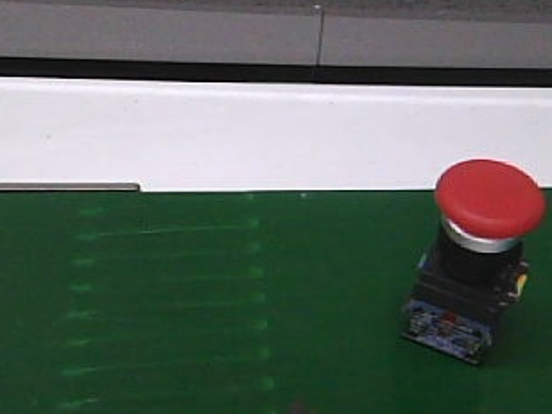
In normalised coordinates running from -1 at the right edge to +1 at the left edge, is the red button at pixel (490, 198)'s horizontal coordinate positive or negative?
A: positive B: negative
B: negative
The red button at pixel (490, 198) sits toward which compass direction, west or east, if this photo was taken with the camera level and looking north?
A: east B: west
A: east
